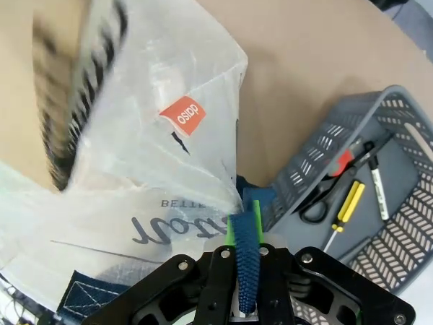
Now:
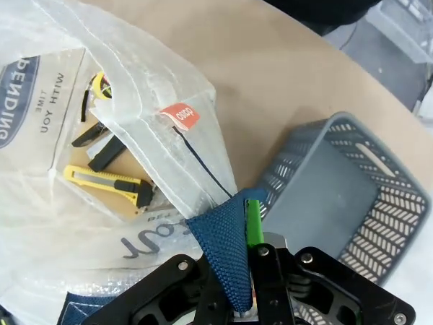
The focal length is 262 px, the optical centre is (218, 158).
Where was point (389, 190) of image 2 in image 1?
[430, 178]
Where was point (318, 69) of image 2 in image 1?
[369, 39]
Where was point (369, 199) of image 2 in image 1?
[408, 185]
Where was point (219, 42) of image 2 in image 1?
[264, 0]
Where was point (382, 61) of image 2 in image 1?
[427, 42]
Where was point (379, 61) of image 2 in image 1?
[425, 42]
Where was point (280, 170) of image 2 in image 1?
[322, 143]
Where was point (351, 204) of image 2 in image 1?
[389, 187]
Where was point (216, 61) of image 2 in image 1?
[260, 18]
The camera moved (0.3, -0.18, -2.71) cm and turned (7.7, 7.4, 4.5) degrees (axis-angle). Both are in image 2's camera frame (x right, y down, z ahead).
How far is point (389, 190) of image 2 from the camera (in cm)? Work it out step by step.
Same point in image 1: (430, 178)
Lens distortion: too large to triangulate
Estimated depth ≈ 37.9 cm
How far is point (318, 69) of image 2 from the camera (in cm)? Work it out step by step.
Same point in image 1: (369, 39)
Lens distortion: too large to triangulate
Estimated depth ≈ 38.4 cm
